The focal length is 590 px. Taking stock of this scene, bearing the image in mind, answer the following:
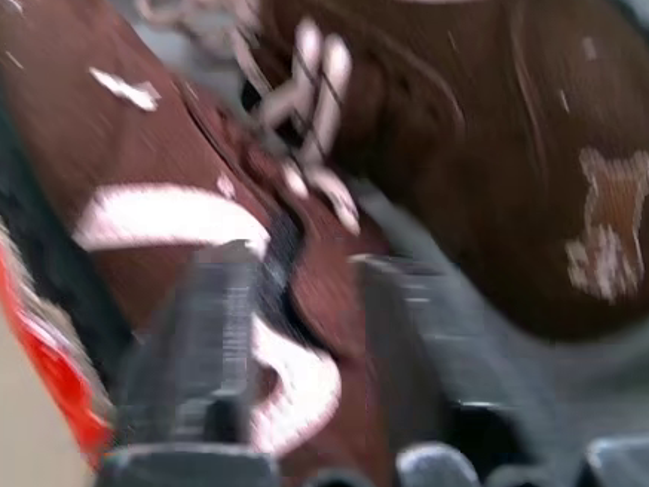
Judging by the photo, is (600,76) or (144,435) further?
(600,76)

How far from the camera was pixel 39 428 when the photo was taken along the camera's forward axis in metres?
0.155

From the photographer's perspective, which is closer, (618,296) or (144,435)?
(144,435)

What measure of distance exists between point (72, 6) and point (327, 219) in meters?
0.074

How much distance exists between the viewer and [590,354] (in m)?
0.151

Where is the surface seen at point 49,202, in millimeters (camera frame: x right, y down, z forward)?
(-51, -8, 105)

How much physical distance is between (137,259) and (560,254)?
0.305 ft

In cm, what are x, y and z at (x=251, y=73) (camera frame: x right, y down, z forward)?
(-2.0, -4.7, 16.2)

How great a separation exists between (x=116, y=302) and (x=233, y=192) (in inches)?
1.52

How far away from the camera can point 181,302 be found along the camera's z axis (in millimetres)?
80

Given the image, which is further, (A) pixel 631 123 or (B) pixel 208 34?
(B) pixel 208 34

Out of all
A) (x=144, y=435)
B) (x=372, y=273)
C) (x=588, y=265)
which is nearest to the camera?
(x=144, y=435)

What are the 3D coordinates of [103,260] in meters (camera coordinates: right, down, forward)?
(-0.037, 0.003, 0.096)

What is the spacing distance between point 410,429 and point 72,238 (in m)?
0.066

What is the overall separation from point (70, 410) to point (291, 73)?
98 mm

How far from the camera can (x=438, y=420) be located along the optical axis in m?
0.070

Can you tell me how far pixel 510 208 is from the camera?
138mm

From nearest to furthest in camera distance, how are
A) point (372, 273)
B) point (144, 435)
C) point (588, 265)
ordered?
1. point (144, 435)
2. point (372, 273)
3. point (588, 265)

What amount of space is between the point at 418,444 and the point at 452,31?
9.5 centimetres

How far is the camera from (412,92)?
0.139 m

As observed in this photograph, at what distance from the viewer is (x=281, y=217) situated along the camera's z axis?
0.131 metres

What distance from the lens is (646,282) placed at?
5.25 inches

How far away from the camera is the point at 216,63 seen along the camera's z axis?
0.183 metres
